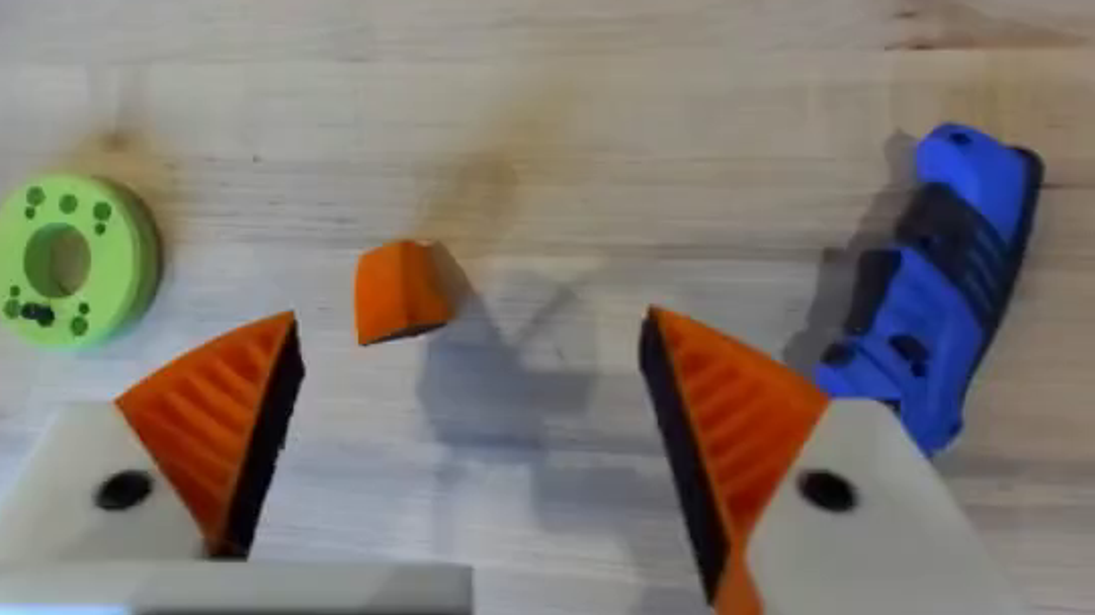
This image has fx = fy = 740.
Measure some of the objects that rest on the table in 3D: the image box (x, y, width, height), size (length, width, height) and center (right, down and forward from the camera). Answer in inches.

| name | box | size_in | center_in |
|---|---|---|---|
| orange plastic block | [354, 241, 99, 105] | [1.5, 1.1, 3.4] | [-2.2, -0.3, 12.0] |
| blue utility knife | [814, 123, 230, 332] | [4.6, 2.0, 1.6] | [5.9, -0.4, 12.4] |

